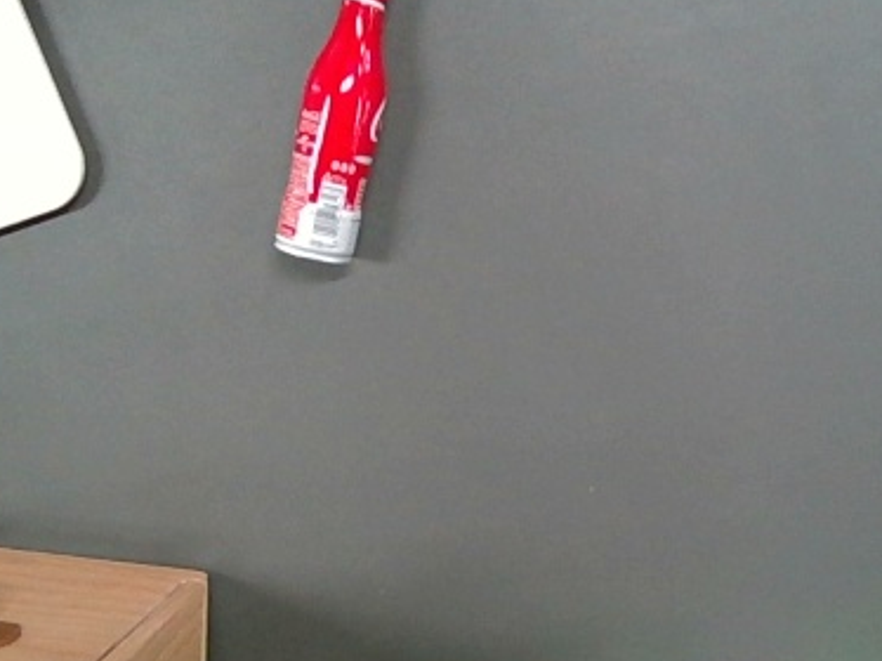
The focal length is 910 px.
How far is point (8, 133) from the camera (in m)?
0.622
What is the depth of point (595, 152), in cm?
62.4
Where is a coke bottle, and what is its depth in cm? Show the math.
Pixel: (328, 166)
Edge pixels: (300, 105), (379, 121)
Span in pixels = sqrt((379 - 300)^2 + (121 - 105)^2) = 81 px
Real span ≈ 5.0 cm
Distance = focal length * real span / span in pixels = 910 * 5.0 / 81 = 56.2 cm
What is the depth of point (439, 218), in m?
0.633
